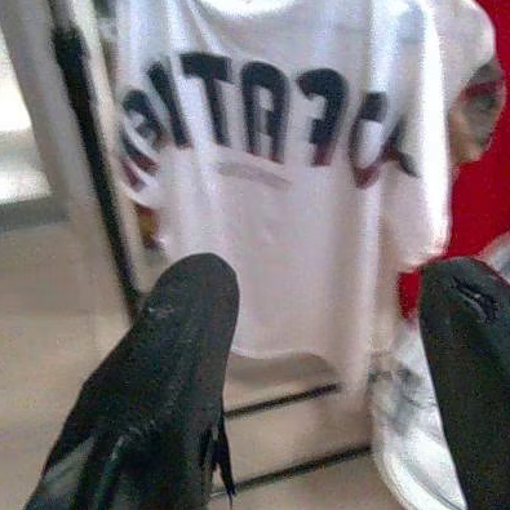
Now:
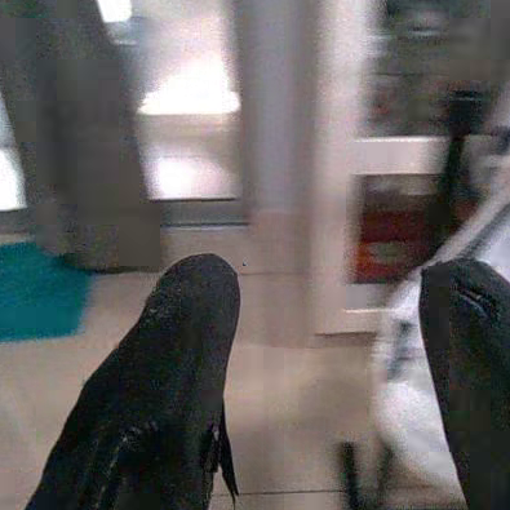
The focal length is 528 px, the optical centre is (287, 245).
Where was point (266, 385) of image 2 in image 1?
[90, 349]
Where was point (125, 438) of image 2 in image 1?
on the gripper
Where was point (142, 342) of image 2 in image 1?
on the gripper
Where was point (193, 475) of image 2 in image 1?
on the gripper
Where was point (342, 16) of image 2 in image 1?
[83, 8]
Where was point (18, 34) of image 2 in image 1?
out of view
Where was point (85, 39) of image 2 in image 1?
out of view
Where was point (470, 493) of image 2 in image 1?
on the gripper
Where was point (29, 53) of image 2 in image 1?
out of view
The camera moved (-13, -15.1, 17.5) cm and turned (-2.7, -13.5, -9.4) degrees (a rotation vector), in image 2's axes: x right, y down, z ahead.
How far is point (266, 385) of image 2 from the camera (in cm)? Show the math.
Same point in image 1: (90, 349)
Lens distortion: small
With the camera's turn undone = (90, 349) rotated by (2.7, 13.5, 9.4) degrees = (212, 297)
Disparity in y = 297 - 385 = -88 px
Pixels from centre = 297 - 245 = 52 px
Depth = (focal length * move down - pixels from centre * move ahead) / disparity = (528 * (-15.1) - 52 * 17.5) / (-88) = (-7972.8 - 910) / (-88) = -8882.8 / (-88) = 100.9 cm
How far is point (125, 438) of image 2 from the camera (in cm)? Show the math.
Same point in image 1: it moves with the camera, so can't triangulate
Depth by eye: about 5.9 cm
